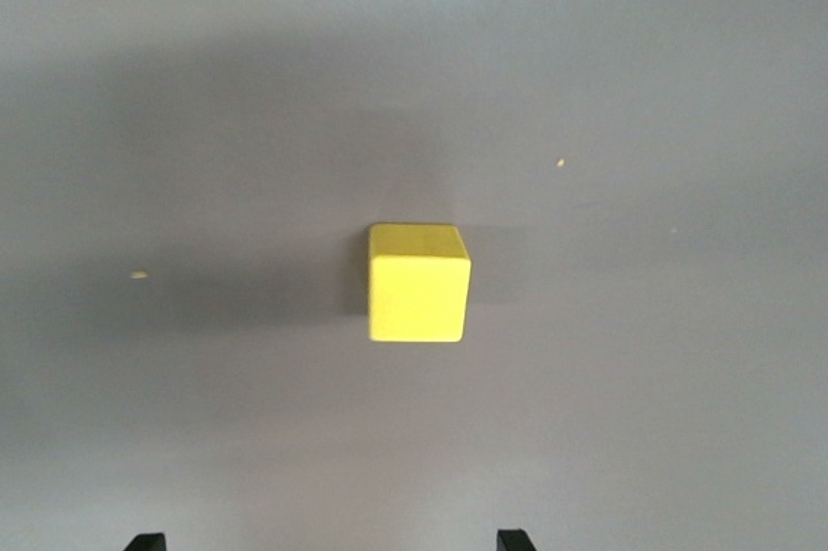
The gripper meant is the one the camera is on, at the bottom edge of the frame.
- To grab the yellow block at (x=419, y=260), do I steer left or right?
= right
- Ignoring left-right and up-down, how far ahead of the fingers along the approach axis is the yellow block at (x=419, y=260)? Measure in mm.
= 109
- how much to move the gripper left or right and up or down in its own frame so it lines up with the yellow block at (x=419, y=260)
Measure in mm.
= right 35 / up 84
